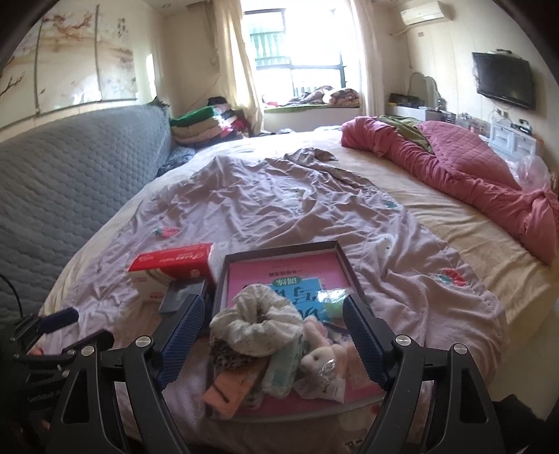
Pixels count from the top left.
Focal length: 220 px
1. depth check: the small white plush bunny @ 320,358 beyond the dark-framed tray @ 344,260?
nope
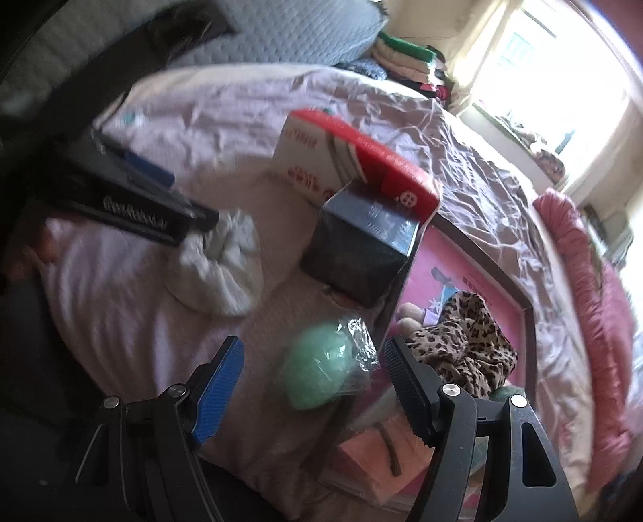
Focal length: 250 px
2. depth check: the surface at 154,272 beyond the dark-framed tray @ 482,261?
nope
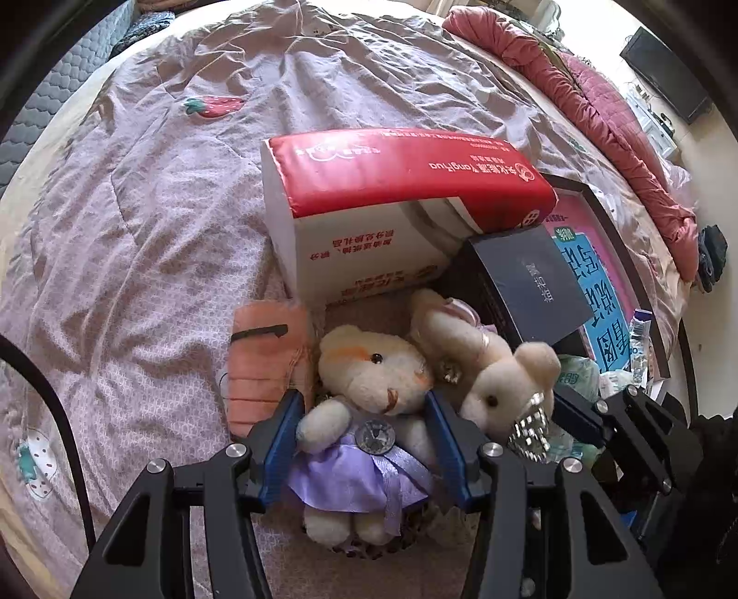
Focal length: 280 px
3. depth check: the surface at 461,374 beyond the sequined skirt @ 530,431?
yep
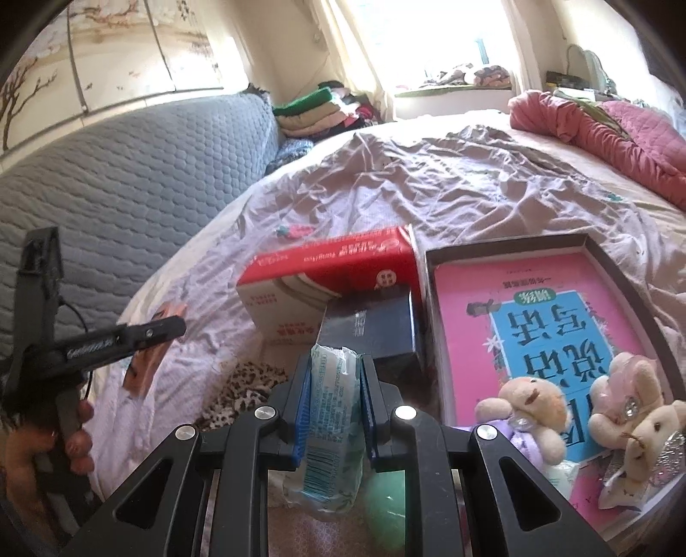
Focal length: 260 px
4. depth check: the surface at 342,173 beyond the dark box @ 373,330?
yep
